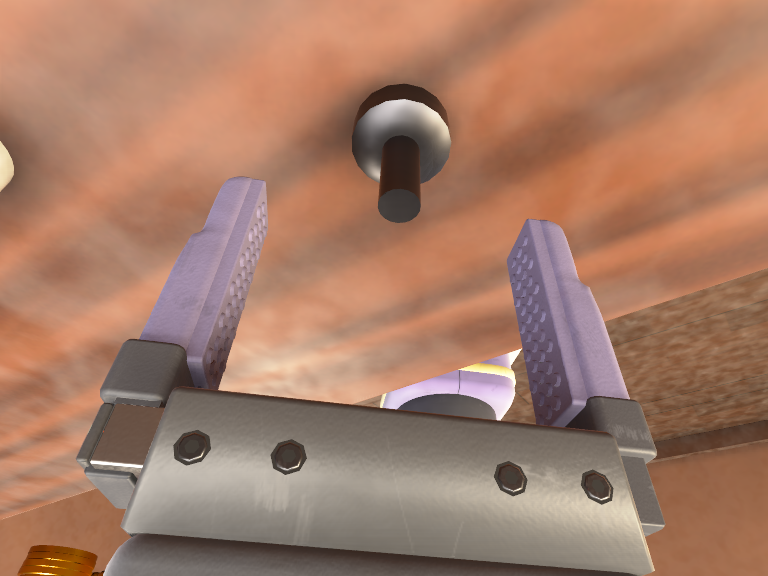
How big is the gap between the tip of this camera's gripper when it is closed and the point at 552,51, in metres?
0.069

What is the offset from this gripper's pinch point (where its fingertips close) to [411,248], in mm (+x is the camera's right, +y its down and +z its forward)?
(9, 1, 68)

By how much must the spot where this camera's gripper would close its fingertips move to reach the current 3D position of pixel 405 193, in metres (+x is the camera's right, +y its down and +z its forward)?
(0.003, -0.008, -0.002)

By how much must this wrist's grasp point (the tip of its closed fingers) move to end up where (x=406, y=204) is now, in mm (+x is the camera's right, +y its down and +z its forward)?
(3, -5, 1)

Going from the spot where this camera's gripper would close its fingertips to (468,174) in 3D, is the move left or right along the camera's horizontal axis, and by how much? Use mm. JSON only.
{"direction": "right", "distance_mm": 28}

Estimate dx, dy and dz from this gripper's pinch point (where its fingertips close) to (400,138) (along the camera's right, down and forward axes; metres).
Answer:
(0.002, -0.027, 0.014)

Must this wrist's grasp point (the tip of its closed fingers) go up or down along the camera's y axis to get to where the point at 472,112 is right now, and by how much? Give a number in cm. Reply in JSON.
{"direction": "up", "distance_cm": 3.9}

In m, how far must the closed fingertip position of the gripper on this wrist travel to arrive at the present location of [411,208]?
0.007

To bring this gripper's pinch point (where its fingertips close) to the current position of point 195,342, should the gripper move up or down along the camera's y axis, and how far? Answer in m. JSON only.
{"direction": "down", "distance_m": 0.028}

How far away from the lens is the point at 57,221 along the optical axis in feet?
0.637

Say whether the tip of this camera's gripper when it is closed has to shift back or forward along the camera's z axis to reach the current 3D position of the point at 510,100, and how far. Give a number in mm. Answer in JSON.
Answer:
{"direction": "forward", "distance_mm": 18}

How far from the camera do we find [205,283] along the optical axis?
0.094 meters

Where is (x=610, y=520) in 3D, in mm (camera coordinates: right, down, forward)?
(31, 32, 65)

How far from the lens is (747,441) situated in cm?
197.6

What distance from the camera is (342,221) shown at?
188mm

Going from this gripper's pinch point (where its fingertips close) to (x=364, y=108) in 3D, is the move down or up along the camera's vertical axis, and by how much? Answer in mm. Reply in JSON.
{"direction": "up", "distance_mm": 38}

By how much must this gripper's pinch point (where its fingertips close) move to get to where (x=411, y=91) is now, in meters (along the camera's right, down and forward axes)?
(0.005, -0.042, 0.013)

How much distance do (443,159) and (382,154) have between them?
21 mm

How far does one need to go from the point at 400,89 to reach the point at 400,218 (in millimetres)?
42

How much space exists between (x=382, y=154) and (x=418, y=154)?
0.44 inches
